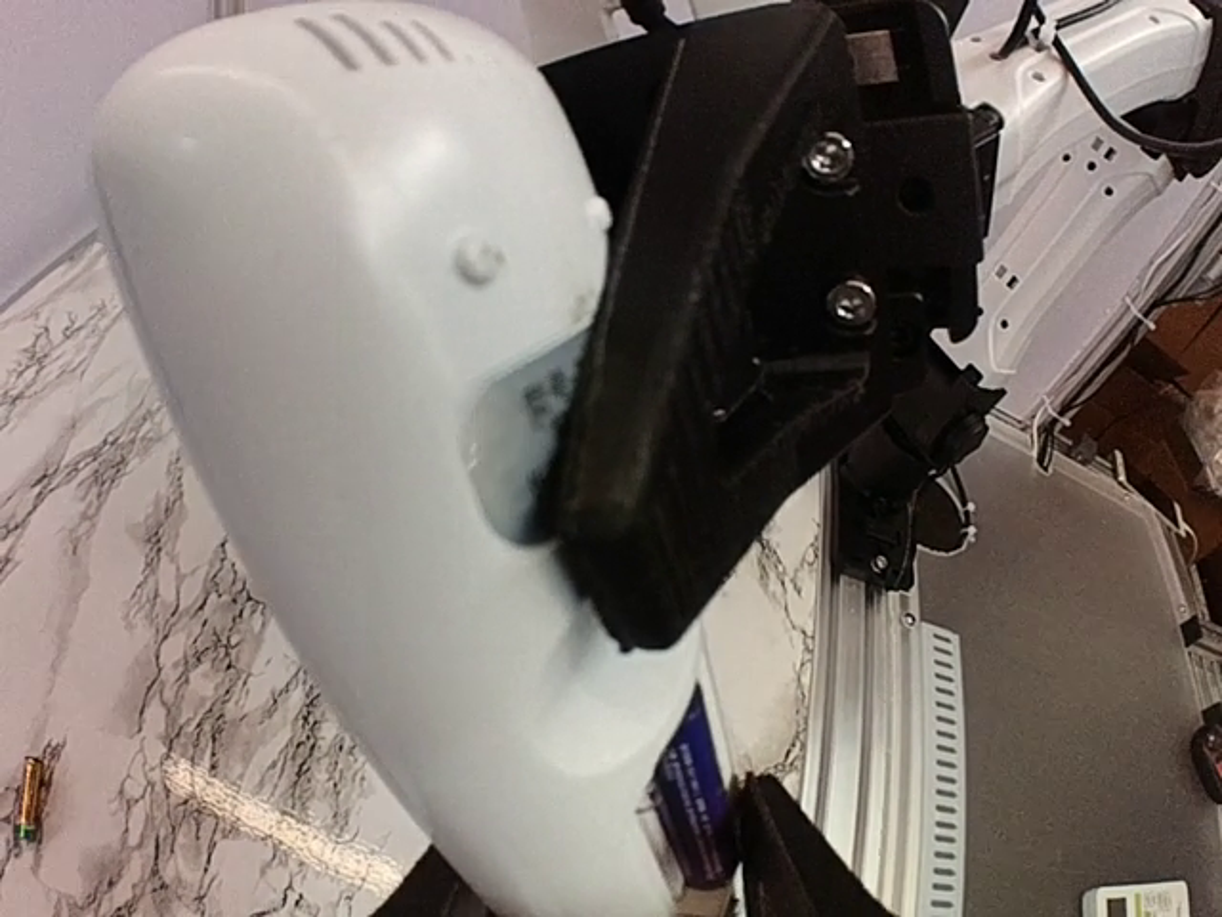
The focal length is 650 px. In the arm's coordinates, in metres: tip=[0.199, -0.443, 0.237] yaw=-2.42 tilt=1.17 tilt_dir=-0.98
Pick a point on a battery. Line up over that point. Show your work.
Battery: pixel (690, 793)
Going straight down, the gripper lands at: (629, 807)
Gap right in the picture ~ 0.000 m
Gap up in the picture ~ -0.004 m
Picture right, in the arm's axes = (cos(yaw), sin(yaw)) = (cos(-2.42), sin(-2.42)) = (-0.751, -0.661)
Picture up, in the arm's axes = (-sin(yaw), cos(yaw)) = (0.661, -0.751)
Move = gap right * picture right + gap up * picture up = 0.000 * (-0.751, -0.661) + (-0.004) * (0.661, -0.751) = (-0.003, 0.003) m
New position = tip + move = (0.199, -0.443) + (-0.003, 0.003) = (0.196, -0.440) m
Length of the move = sqrt((-0.003)**2 + 0.003**2) = 0.004 m
Already lined up (within 0.02 m)? 0.004 < 0.02, so yes
